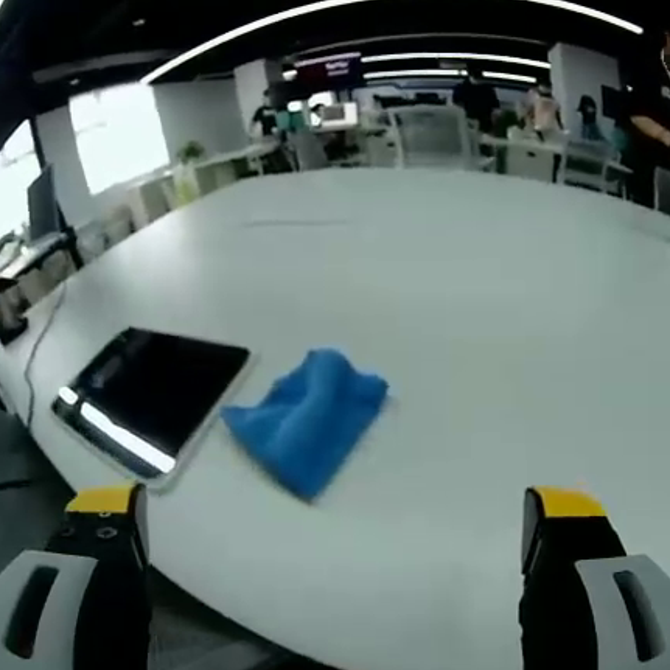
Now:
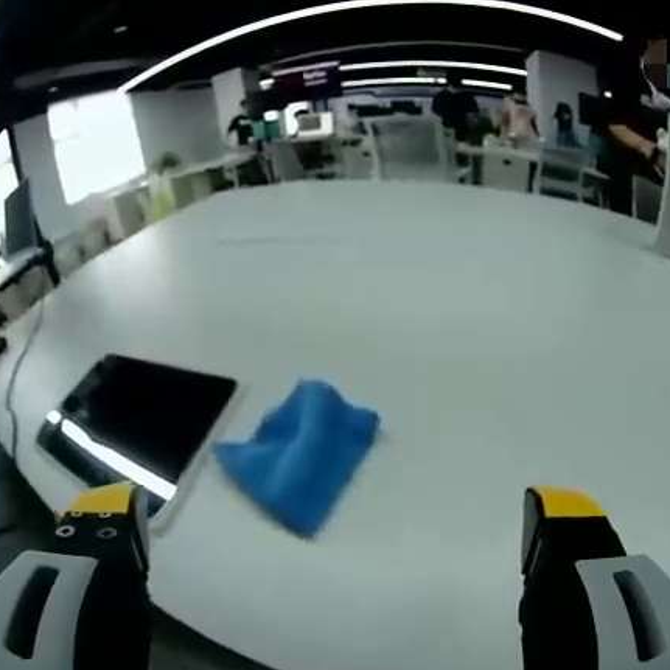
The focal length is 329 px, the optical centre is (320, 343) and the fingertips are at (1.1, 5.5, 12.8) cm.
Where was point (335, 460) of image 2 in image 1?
[341, 425]
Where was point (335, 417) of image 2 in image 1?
[343, 383]
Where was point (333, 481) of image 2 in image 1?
[339, 445]
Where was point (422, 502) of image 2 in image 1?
[428, 472]
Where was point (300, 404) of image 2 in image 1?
[310, 372]
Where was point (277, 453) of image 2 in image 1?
[283, 416]
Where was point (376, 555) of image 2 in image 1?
[378, 524]
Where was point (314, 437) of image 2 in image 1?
[321, 402]
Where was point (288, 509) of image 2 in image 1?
[291, 471]
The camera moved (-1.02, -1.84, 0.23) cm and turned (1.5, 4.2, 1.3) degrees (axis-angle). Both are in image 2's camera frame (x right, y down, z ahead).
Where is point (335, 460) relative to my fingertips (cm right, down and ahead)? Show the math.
In image 1: (341, 425)
Lens distortion: too large to triangulate
Depth ≈ 21.8 cm
Right of the camera ≈ 1.0 cm
Down from the camera ≈ 8.2 cm
From the fingertips = (right, down, depth) − fingertips = (1.0, 8.2, 21.8) − (1.1, 5.5, 12.8) = (-0.1, 2.7, 9.0) cm
Is that point where the fingertips would close? no
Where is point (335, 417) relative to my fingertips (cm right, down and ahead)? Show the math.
In image 1: (343, 383)
Lens distortion: small
Without the rotation = (343, 383) rotated by (-1.5, -4.2, -1.3) degrees = (320, 391)
Parallax in y = 391 − 417 = -26 px
Pixels from centre = 391 − 343 = 48 px
Depth = (focal length × move down − pixels from centre × move ahead) ÷ parallax = (329 × (-1.84) − 48 × 0.23) ÷ (-26) = (-605.36 − 11.04) ÷ (-26) = -616.4 ÷ (-26) = 23.7 cm
Right of the camera ≈ 1.1 cm
Down from the camera ≈ 5.5 cm
From the fingertips = (right, down, depth) − fingertips = (1.1, 5.5, 23.7) − (1.1, 5.5, 12.8) = (0.0, 0.0, 10.9) cm
Is that point where the fingertips would close? no
